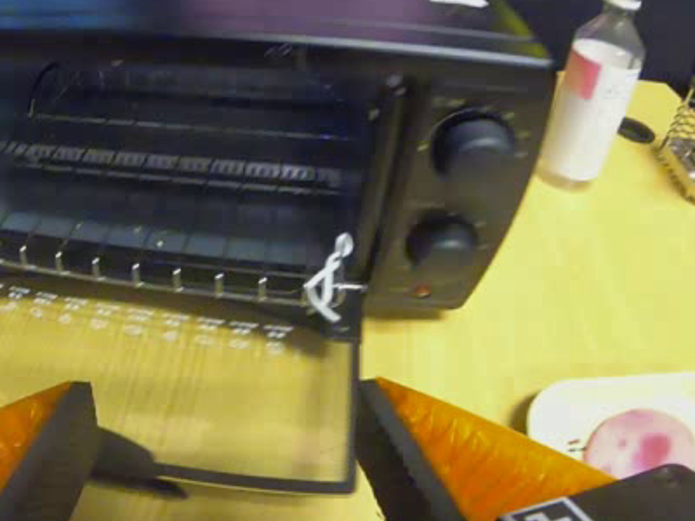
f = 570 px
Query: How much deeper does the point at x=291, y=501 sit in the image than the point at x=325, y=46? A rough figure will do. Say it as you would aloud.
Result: Six centimetres
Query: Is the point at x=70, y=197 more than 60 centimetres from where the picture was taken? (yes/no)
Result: No
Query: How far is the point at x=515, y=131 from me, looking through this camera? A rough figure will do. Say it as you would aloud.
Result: Twenty-four centimetres
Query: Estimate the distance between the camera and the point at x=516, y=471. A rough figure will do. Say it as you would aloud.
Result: Eleven centimetres
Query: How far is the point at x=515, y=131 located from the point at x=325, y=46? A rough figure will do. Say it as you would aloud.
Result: Ten centimetres
